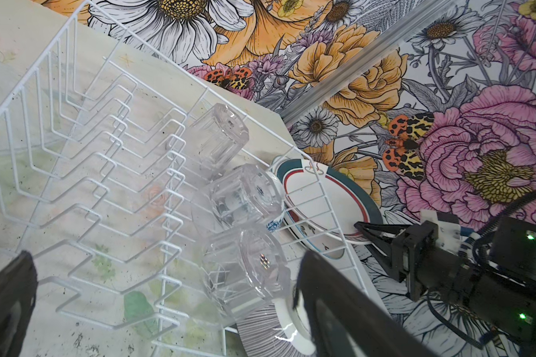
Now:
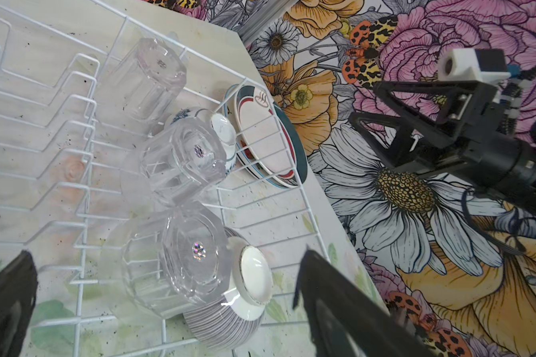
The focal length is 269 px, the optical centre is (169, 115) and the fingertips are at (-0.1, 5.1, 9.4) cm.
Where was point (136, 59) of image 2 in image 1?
[213, 117]
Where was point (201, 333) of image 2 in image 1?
out of view
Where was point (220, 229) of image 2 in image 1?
[280, 250]
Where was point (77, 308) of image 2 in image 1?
[159, 303]
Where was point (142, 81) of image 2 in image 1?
[218, 133]
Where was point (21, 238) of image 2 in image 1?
[128, 231]
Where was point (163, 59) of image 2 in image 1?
[231, 120]
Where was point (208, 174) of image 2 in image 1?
[269, 209]
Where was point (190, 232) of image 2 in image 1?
[258, 245]
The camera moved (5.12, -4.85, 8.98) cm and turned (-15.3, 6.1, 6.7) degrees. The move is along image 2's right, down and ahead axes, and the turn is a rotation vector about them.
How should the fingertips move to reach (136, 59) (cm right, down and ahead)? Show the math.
Match in image 1: (213, 117)
Lens distortion: small
Corrected for the turn = (213, 117) rotated by (15.3, -6.1, -6.7) degrees = (181, 40)
Disparity in x = 181 − 136 = 45 px
Pixels from centre = 181 − 169 = 12 px
Depth = (focal length × move right − pixels from centre × move ahead) / disparity = (269 × 5.12 − 12 × 8.98) / 45 = (1377.28 − 107.76) / 45 = 1269.52 / 45 = 28.2 cm
Right of the camera ≈ -3.5 cm
Down from the camera ≈ -5.5 cm
From the fingertips = (right, down, depth) − fingertips = (-3.5, -5.5, 28.2) − (-0.1, 5.1, 9.4) = (-3.4, -10.6, 18.8) cm
Between the fingers? no
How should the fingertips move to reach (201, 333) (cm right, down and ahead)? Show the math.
Match in image 1: out of view, so can't triangulate
Depth ≈ 25.0 cm
Right of the camera ≈ 3.0 cm
Down from the camera ≈ 19.0 cm
From the fingertips = (right, down, depth) − fingertips = (3.0, 19.0, 25.0) − (-0.1, 5.1, 9.4) = (3.1, 13.9, 15.6) cm
Between the fingers? no
